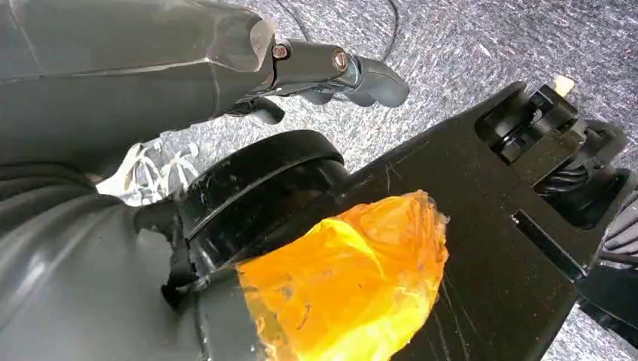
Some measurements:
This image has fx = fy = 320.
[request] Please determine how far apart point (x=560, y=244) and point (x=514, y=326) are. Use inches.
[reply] 1.8in
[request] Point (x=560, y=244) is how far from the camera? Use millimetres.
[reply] 136mm
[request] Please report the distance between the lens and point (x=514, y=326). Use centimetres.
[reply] 11.5cm
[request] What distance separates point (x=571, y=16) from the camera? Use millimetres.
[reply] 456mm
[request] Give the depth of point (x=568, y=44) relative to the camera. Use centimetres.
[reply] 46.5cm
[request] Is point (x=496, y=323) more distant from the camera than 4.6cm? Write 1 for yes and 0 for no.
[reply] 1
